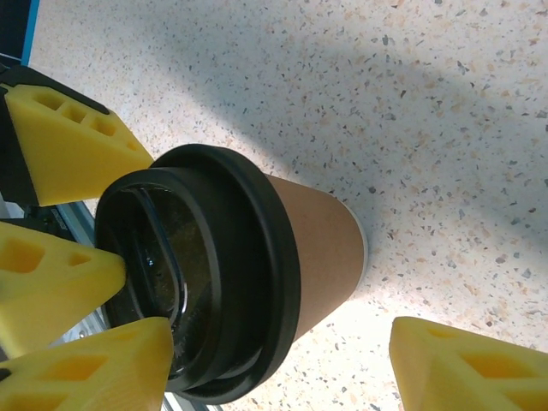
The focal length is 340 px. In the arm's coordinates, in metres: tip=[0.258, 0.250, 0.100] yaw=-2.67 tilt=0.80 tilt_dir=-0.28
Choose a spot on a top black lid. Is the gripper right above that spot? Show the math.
Top black lid: pixel (197, 223)
Going straight down, the gripper lands at: (280, 333)
Error right in the image ≈ -0.015 m
Error up in the image ≈ 0.030 m
Image right, in the arm's axes = (cos(yaw), sin(yaw)) = (cos(-2.67), sin(-2.67)) = (-0.891, -0.454)
Image up, in the arm's axes = (-sin(yaw), cos(yaw)) = (0.454, -0.891)
Move = error right * image right + error up * image up = -0.015 * (-0.891, -0.454) + 0.030 * (0.454, -0.891) = (0.027, -0.020) m
Goal = tip + move = (0.258, 0.250) + (0.027, -0.020) = (0.285, 0.230) m
Length of the move = sqrt(0.027^2 + (-0.020)^2) = 0.034 m
Lined up (within 0.02 m)? 0.034 >= 0.02, so no
